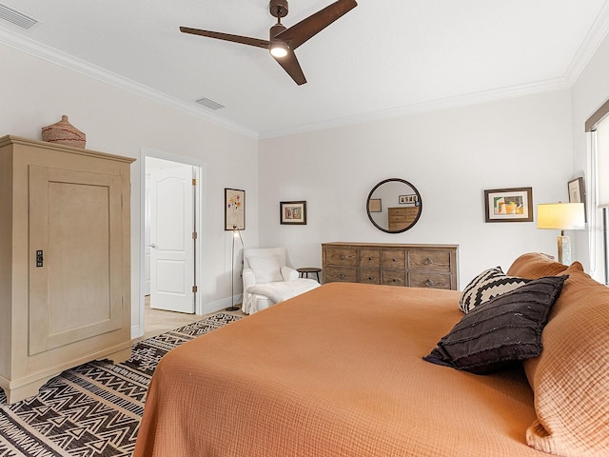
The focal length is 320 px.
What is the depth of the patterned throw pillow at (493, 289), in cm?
170.3
